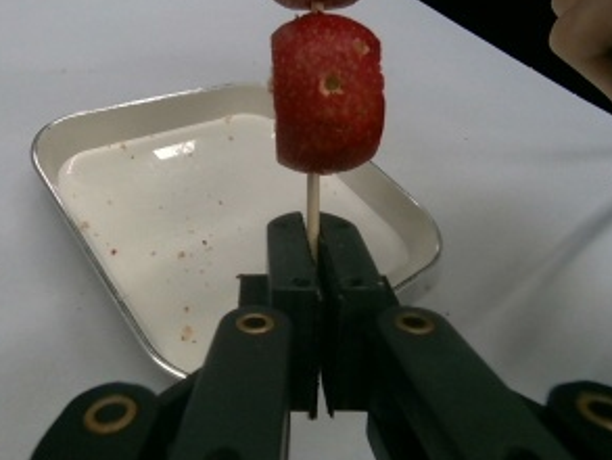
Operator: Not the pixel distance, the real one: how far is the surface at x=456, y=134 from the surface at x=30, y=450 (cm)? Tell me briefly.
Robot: 31.2 centimetres or so.
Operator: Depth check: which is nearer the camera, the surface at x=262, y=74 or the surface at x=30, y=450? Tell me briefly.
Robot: That's the surface at x=30, y=450.
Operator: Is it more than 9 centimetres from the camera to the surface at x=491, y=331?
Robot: Yes
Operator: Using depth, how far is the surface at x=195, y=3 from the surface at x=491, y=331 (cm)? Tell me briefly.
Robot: About 32.7 centimetres.
